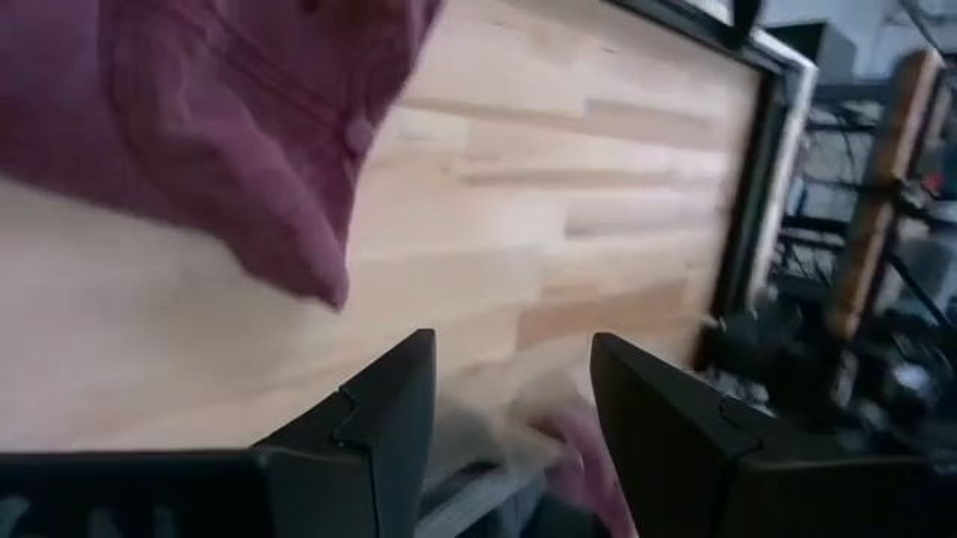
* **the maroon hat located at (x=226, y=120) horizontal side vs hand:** Left.
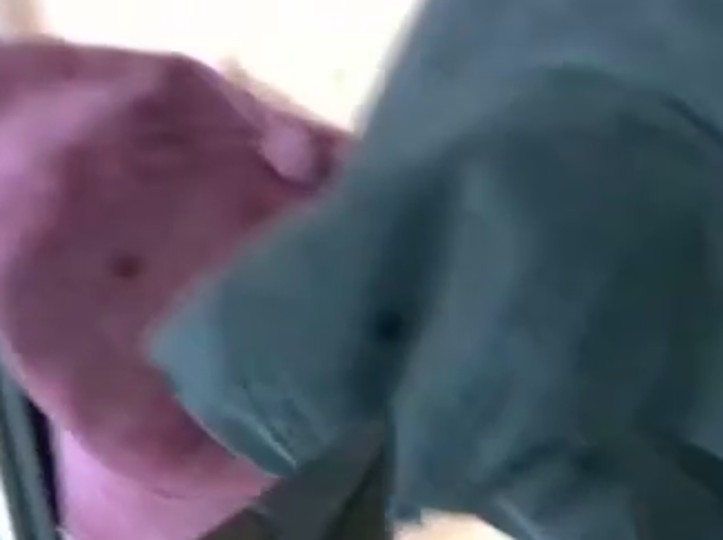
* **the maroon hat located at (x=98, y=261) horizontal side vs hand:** Left.
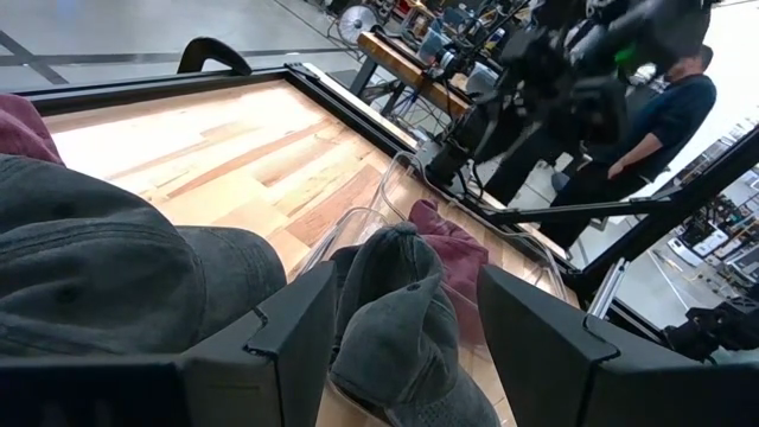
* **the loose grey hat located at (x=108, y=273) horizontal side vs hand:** Left.
